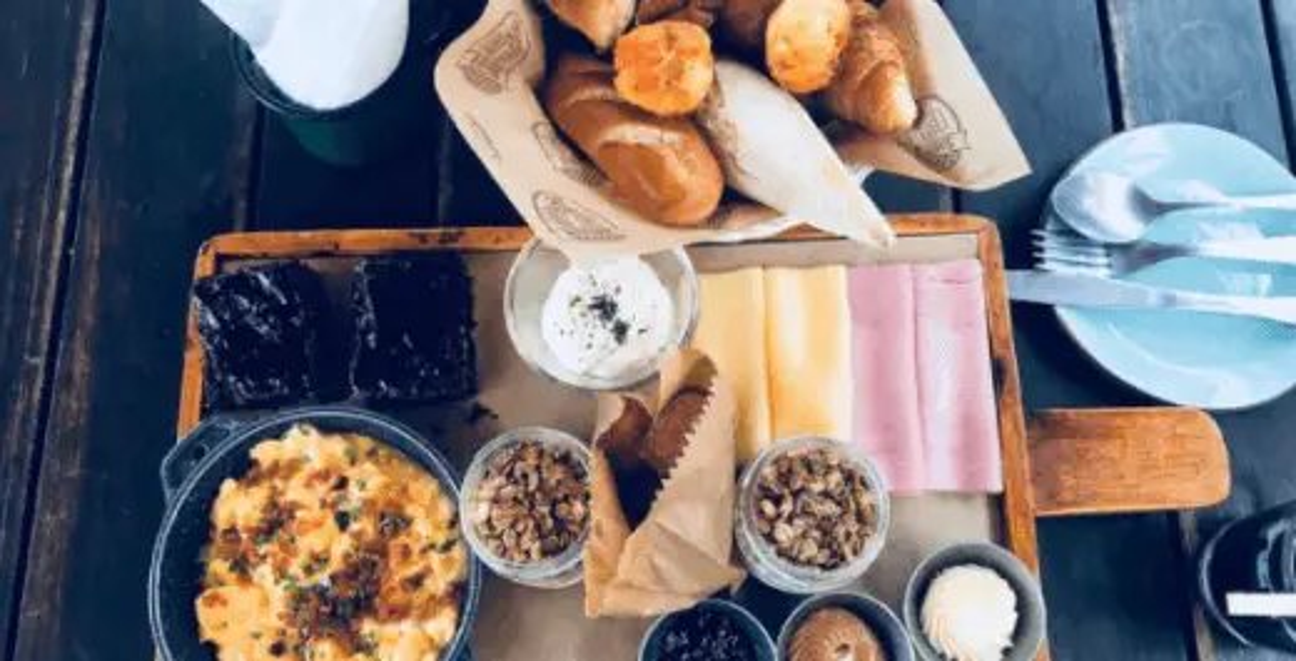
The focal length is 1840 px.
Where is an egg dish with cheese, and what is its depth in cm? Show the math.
Pixel: (332, 554)
Edges: (205, 559), (464, 552)
Apparent size = sqrt((464 - 205)^2 + (559 - 552)^2) = 259 px
Physical size ≈ 13.6 cm
Depth = focal length * physical size / apparent size = 1840 * 13.6 / 259 = 96.6 cm
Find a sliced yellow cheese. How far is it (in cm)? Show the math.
Pixel: (738, 350)
Edges: (726, 273), (753, 457)
Apparent size = sqrt((753 - 726)^2 + (457 - 273)^2) = 186 px
Physical size ≈ 10.2 cm
Depth = focal length * physical size / apparent size = 1840 * 10.2 / 186 = 100.9 cm
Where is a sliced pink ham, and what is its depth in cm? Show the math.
Pixel: (925, 375)
Edges: (905, 265), (943, 490)
Apparent size = sqrt((943 - 905)^2 + (490 - 265)^2) = 228 px
Physical size ≈ 12.6 cm
Depth = focal length * physical size / apparent size = 1840 * 12.6 / 228 = 101.7 cm
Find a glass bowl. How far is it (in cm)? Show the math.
Pixel: (537, 295)
Edges: (504, 313), (696, 313)
Apparent size = 696 - 504 = 192 px
Physical size ≈ 10.5 cm
Depth = focal length * physical size / apparent size = 1840 * 10.5 / 192 = 100.6 cm
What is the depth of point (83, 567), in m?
1.09
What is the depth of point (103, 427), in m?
1.11
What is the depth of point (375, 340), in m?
0.99
